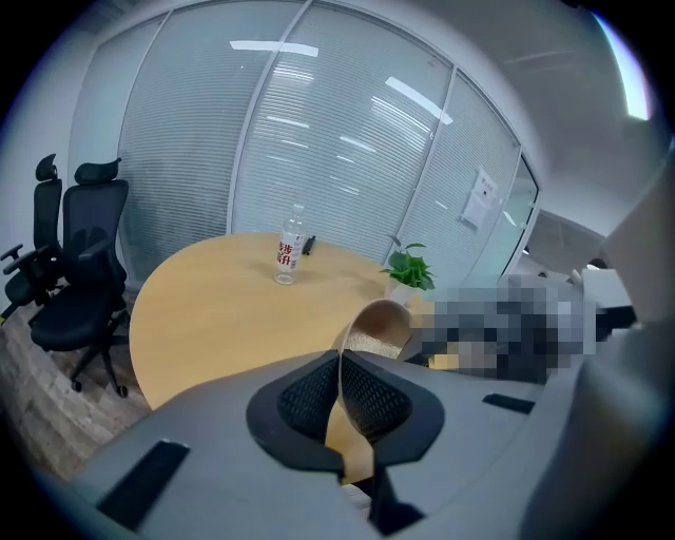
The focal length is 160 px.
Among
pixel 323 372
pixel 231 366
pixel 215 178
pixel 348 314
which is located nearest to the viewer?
pixel 323 372

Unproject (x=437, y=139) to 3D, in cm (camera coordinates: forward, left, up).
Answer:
(75.1, -64.7, 85.3)

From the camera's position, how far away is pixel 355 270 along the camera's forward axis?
2.299 feet

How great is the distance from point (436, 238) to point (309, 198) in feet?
3.115

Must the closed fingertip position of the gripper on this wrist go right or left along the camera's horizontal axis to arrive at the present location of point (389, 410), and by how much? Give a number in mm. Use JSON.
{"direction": "right", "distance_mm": 17}

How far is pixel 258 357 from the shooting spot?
247 mm

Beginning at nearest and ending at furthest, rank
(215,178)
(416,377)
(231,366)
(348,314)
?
(416,377)
(231,366)
(348,314)
(215,178)

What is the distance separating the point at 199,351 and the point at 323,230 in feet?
2.801

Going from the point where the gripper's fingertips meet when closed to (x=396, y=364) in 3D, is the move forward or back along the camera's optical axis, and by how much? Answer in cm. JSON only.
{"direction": "back", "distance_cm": 2.6}

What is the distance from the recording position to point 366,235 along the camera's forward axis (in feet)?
3.288

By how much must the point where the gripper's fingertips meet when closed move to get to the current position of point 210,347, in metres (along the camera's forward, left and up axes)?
(0.114, 0.234, -0.083)

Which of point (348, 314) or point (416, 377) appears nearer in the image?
point (416, 377)

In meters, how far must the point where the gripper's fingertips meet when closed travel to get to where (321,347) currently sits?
0.227

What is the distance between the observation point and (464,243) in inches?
44.36

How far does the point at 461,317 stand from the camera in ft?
0.305

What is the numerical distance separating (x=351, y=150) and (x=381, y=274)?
707 mm

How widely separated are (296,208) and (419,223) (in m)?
0.938

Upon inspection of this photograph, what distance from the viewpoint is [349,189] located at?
86.3cm

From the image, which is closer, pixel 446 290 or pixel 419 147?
pixel 419 147

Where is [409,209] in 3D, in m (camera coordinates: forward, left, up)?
(0.953, -0.477, 0.408)

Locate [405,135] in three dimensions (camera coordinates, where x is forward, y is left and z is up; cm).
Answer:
(74.0, -41.1, 81.9)

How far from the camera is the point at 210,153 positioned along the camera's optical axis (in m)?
0.635

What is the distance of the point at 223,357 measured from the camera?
0.220 m

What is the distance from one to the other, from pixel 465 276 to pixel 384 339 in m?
1.659

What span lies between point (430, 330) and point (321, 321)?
0.975 feet

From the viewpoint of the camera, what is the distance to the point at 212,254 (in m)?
0.470
